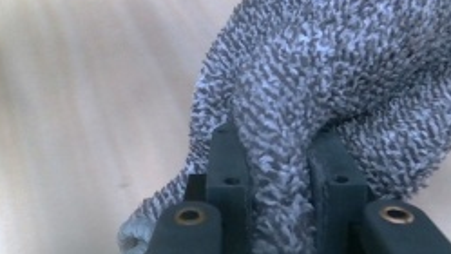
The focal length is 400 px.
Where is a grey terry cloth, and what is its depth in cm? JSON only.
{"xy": [379, 44], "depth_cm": 8.7}
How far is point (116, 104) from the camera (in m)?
0.210
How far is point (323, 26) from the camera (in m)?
0.090
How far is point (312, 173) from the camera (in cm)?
8.5
